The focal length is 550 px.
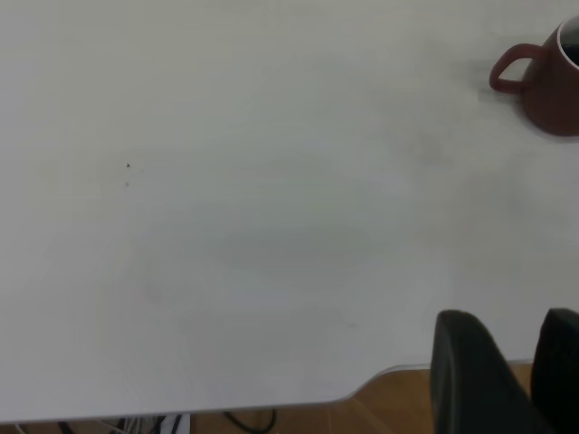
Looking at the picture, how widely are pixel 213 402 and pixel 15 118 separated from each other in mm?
356

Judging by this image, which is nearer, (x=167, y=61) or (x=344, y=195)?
(x=344, y=195)

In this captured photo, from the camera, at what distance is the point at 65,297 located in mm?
492

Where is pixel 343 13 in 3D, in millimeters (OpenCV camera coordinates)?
(54, -239, 630)

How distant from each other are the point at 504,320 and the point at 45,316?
39.6cm

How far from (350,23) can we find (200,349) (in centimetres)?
39.1

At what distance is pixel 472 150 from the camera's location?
55.2 centimetres

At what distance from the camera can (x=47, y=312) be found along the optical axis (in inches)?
19.16

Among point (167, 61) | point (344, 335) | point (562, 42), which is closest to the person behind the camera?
point (344, 335)

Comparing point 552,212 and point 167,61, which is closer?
point 552,212

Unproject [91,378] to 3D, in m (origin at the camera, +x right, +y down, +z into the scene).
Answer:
(-0.169, 0.128, 0.463)

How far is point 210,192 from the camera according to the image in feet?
1.756

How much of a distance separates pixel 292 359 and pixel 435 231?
0.177 metres

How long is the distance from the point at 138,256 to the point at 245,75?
0.227 m

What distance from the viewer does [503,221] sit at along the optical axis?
1.703 ft

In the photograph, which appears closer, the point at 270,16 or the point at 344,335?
the point at 344,335

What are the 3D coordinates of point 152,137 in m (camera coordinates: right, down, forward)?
(-0.145, -0.087, 0.562)

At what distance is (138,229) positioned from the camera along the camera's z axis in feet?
1.704

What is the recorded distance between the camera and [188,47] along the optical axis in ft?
2.006

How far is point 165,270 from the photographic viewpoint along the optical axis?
502mm

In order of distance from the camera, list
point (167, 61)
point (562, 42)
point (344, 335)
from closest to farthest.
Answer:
point (344, 335)
point (562, 42)
point (167, 61)

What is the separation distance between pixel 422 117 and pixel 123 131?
0.999ft

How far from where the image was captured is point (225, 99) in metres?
0.582
